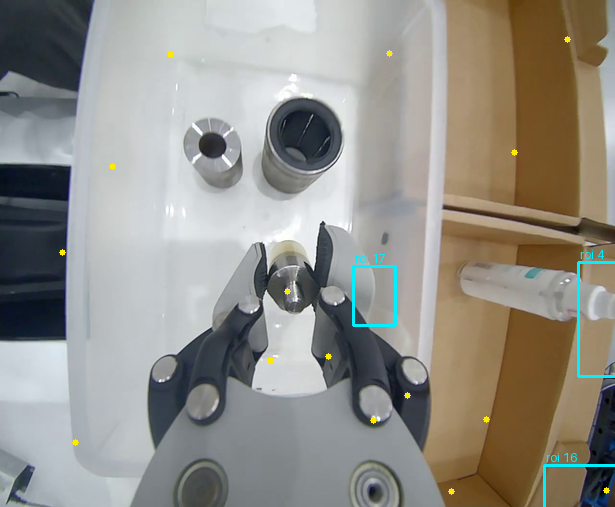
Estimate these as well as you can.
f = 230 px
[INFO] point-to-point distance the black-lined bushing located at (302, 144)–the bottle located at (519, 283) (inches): 8.8
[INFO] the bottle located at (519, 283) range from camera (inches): 7.5
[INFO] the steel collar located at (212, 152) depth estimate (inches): 6.6
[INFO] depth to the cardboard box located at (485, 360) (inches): 10.7
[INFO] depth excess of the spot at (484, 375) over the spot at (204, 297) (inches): 2.6
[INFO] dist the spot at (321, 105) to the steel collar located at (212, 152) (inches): 3.3
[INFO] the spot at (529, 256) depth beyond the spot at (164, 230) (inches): 2.5
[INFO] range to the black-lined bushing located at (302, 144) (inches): 7.5
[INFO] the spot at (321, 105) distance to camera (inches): 5.9
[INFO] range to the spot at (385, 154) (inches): 7.3
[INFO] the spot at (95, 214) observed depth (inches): 4.3
